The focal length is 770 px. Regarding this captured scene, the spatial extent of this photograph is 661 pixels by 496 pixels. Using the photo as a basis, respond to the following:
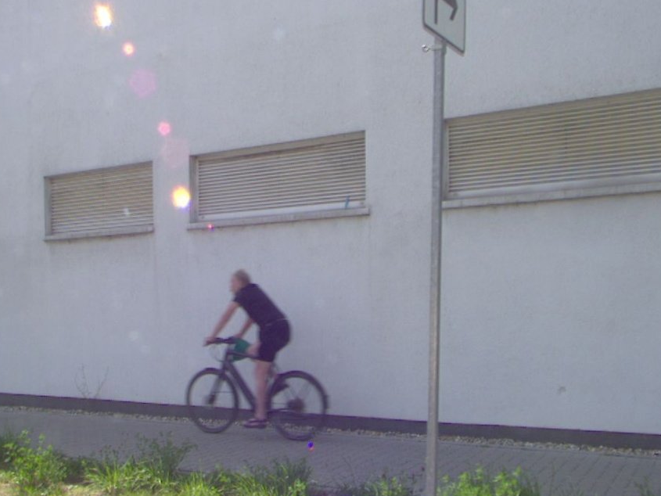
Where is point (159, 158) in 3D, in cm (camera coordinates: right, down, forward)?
(-223, -111, 990)

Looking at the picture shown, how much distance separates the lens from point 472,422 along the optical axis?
787 centimetres

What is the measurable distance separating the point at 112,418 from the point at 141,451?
2.61 m

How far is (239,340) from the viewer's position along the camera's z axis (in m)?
8.30

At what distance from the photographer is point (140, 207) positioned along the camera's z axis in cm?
1016

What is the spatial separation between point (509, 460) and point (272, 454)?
84.5 inches

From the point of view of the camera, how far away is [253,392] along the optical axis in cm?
823

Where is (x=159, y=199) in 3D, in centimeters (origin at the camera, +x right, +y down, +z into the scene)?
(-223, -59, 985)

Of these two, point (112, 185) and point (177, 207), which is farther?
point (112, 185)

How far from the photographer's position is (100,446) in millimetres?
7617

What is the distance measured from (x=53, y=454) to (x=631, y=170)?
237 inches

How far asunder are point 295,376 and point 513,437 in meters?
2.27

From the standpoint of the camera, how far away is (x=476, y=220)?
7.99 m

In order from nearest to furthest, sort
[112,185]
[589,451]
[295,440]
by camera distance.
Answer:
[589,451], [295,440], [112,185]

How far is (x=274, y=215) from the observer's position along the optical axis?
365 inches

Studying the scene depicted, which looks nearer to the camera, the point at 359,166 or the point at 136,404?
the point at 359,166

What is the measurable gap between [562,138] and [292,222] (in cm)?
297

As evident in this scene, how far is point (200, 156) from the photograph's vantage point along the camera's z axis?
31.9 ft

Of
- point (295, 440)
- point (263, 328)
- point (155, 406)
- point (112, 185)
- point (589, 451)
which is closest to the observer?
point (589, 451)

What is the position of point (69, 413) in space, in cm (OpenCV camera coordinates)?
(-360, 217, 1011)

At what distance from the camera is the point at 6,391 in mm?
10938

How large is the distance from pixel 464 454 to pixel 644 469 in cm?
152

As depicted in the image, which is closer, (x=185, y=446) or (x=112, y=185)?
(x=185, y=446)
